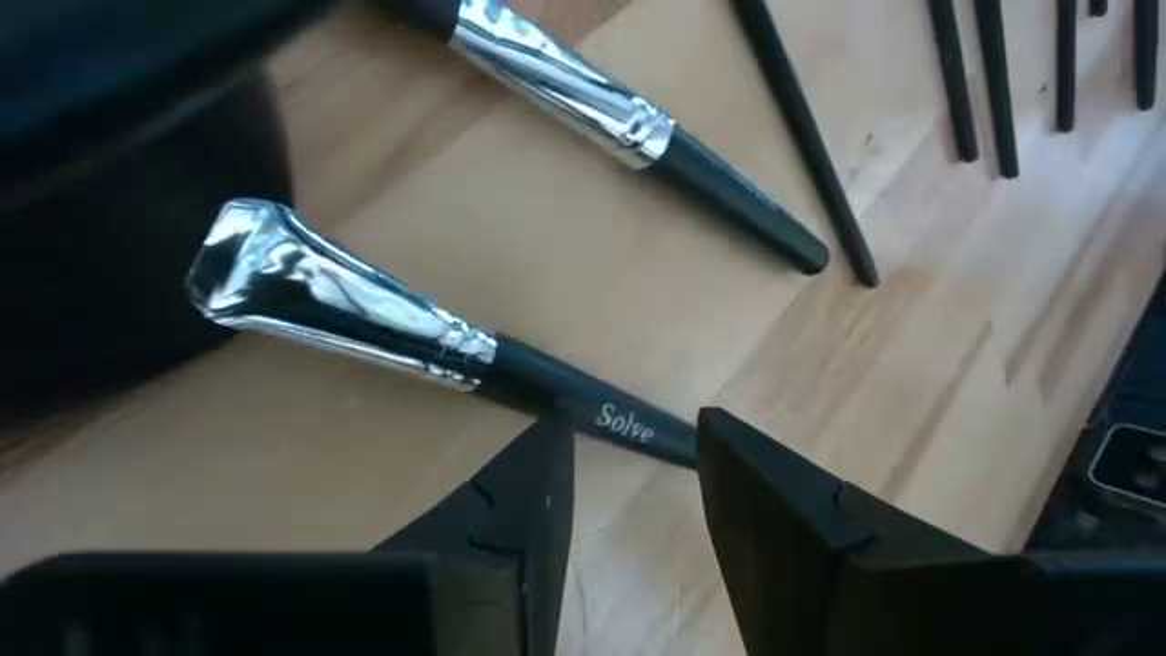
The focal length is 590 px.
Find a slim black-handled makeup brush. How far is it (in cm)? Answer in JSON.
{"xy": [507, 46], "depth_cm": 10.3}
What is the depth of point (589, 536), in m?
0.14
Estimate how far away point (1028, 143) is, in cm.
23.7
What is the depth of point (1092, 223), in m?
0.29
